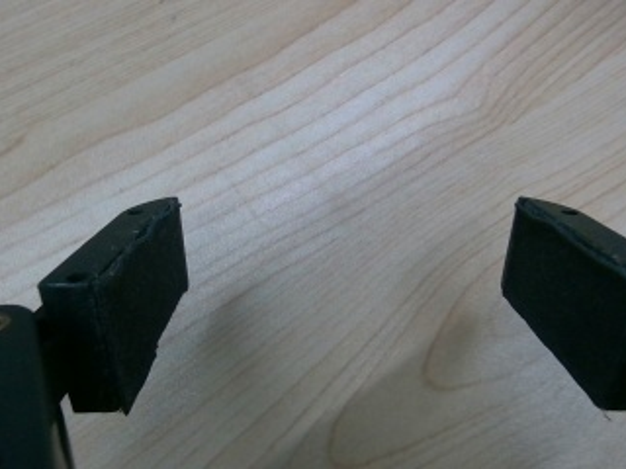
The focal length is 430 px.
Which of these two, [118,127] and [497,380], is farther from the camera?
[118,127]

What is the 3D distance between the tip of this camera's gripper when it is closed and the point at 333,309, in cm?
2.0

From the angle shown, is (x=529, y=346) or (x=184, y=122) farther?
(x=184, y=122)

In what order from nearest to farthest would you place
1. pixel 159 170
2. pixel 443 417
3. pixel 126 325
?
1. pixel 126 325
2. pixel 443 417
3. pixel 159 170

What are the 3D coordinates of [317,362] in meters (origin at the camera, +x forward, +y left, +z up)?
(0.111, -0.001, -0.034)

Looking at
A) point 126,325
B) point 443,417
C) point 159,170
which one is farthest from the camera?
point 159,170

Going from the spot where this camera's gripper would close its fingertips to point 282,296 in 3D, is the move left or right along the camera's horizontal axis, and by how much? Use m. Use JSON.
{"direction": "left", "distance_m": 0.019}

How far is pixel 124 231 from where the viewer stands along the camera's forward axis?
85 millimetres

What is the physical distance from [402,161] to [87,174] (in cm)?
9.9

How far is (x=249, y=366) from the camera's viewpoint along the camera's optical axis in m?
0.11

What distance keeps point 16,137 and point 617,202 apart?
190 mm

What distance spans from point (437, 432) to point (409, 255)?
47 millimetres

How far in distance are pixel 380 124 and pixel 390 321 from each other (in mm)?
64

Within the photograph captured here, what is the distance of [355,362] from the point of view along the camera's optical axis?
0.365 ft

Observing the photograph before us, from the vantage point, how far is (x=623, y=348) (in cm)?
6.8

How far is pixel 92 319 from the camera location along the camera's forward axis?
69 millimetres

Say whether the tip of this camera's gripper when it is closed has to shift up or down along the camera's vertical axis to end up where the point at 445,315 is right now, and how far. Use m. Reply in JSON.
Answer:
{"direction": "down", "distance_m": 0.020}

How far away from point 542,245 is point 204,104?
0.11 m

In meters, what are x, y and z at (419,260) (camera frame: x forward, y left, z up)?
(0.121, -0.030, -0.008)

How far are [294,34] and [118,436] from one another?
0.14 m

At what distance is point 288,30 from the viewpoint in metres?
0.15

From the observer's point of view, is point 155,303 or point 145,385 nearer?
point 155,303

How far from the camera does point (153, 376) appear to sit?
0.11 meters

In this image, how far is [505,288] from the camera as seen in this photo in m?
0.11

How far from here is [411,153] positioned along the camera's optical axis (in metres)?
0.13

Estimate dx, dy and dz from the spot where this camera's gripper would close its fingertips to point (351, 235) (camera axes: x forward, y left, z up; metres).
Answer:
(0.013, 0.000, 0.002)

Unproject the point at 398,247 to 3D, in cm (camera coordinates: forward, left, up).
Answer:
(12.3, -2.5, -0.4)
